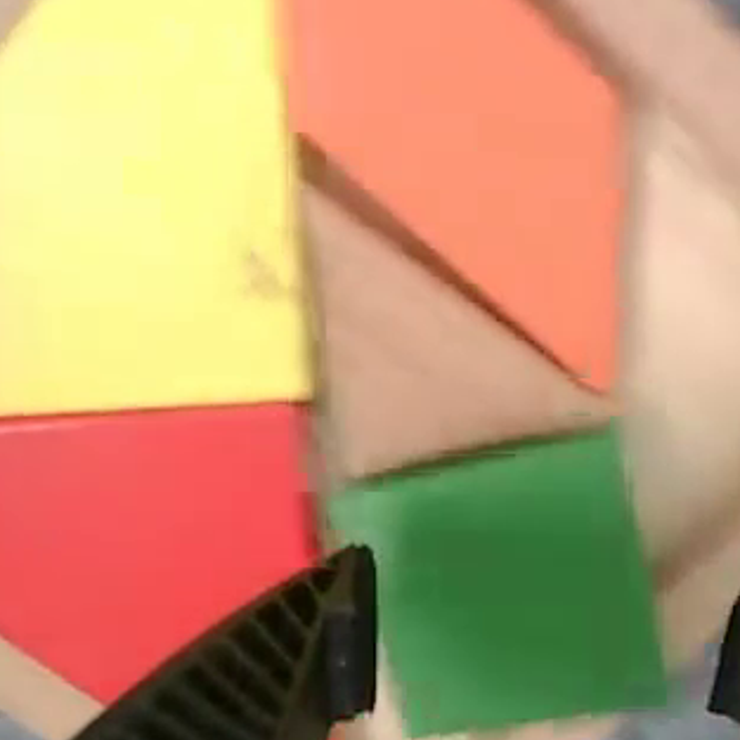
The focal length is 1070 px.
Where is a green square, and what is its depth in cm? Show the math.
Pixel: (511, 582)
Opposite edges: (468, 453), (529, 723)
Span in the image = sqrt((529 - 468)**2 + (723 - 453)**2) = 277 px
Physical span ~ 4.0 cm
Depth = focal length * physical span / span in the image = 1070 * 4.0 / 277 = 15.5 cm
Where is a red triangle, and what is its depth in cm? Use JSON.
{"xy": [41, 514], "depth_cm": 14.2}
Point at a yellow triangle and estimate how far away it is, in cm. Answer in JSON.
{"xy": [83, 249], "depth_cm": 13.1}
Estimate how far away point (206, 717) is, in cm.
9.8
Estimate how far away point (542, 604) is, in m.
0.145
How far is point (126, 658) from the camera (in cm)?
15.0
